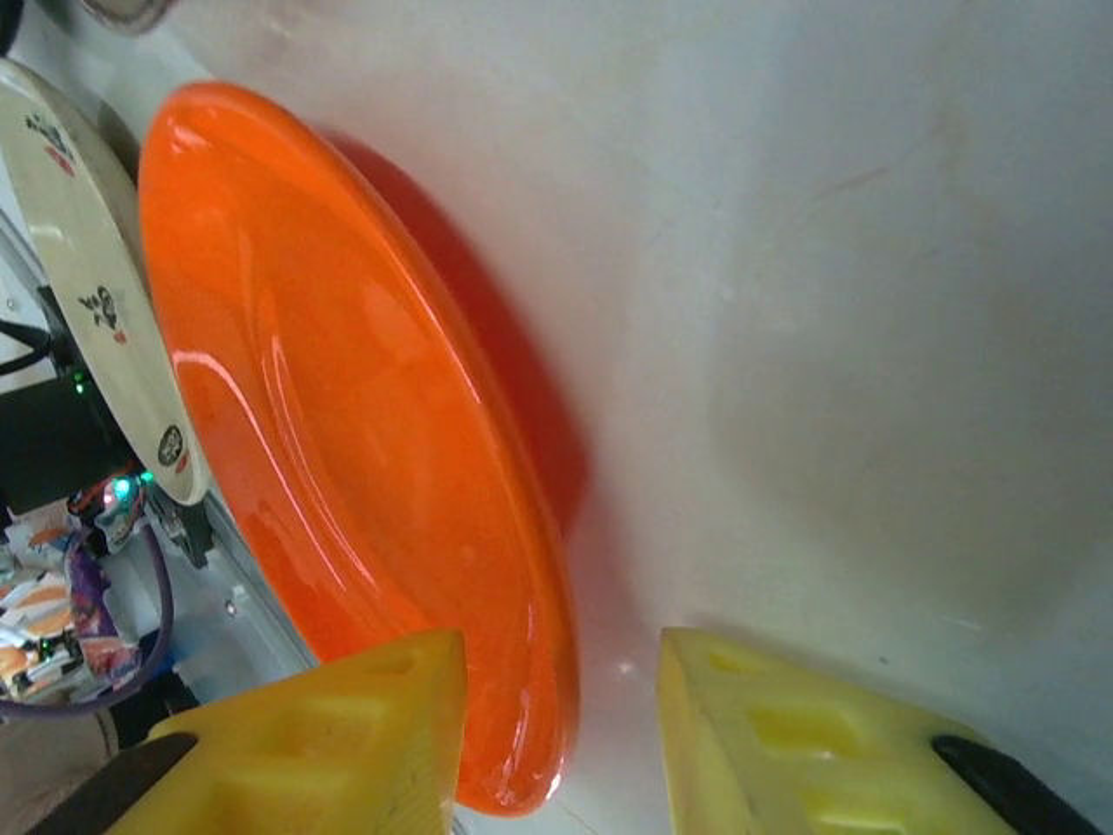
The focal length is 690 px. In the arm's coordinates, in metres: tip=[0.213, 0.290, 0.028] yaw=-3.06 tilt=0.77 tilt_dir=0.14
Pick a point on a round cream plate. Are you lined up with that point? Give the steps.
Round cream plate: at (106, 313)
Where the gripper would land if lowered straight down: (563, 661)
Gap right in the picture ~ -0.274 m
Gap up in the picture ~ -0.024 m, ignoring height (the point only appears above the landing spot because of the viewpoint)
Picture right, in the arm's axes = (cos(yaw), sin(yaw)) = (cos(-3.06), sin(-3.06)) = (-0.997, -0.082)
Picture up, in the arm's axes = (-sin(yaw), cos(yaw)) = (0.082, -0.997)
Move = gap right * picture right + gap up * picture up = -0.274 * (-0.997, -0.082) + (-0.024) * (0.082, -0.997) = (0.271, 0.046) m
New position = tip + move = (0.213, 0.290) + (0.271, 0.046) = (0.484, 0.336) m
Distance to move = sqrt(0.271**2 + 0.046**2) = 0.275 m
Lined up (within 0.02 m)? 0.275 >= 0.02, so no
